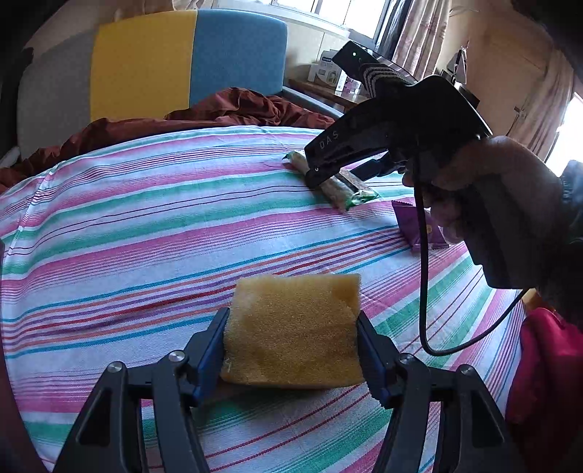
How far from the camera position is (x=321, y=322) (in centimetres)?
10.0

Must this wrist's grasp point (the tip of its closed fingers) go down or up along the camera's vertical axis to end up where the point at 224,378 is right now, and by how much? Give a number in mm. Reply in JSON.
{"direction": "down", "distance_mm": 23}

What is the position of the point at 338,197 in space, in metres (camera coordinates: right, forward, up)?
(0.049, 0.215, 0.056)

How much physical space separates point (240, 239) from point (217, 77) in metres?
0.779

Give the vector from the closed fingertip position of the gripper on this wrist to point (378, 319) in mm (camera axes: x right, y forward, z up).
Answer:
(61, 9, -10)

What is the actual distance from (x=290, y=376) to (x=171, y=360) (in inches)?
1.98

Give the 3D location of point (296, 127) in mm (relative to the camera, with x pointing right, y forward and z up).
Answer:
(17, 514, 329)

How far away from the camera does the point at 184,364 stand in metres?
0.065

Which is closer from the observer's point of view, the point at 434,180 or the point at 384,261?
the point at 434,180

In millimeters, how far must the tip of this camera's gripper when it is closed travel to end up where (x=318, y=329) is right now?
35

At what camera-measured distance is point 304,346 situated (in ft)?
0.308

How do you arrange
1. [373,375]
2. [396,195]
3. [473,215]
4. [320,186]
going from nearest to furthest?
1. [373,375]
2. [473,215]
3. [320,186]
4. [396,195]

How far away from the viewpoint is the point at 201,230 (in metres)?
0.157

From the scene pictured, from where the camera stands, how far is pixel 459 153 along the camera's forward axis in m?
0.084

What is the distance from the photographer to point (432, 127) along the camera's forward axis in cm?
8.6

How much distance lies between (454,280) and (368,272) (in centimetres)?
11.2

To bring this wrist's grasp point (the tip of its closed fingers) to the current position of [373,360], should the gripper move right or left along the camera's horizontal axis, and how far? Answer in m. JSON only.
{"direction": "right", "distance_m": 0.032}

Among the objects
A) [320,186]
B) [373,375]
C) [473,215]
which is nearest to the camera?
[373,375]

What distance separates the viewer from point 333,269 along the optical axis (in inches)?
6.35

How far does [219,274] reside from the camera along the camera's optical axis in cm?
13.7

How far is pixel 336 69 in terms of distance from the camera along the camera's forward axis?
827mm

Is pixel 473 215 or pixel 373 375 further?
pixel 473 215

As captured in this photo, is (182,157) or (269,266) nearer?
(269,266)

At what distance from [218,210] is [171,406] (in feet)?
0.504

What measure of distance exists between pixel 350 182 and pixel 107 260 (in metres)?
0.231

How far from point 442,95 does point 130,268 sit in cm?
21.1

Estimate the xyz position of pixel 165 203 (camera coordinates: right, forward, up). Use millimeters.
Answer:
(-105, 166, 43)
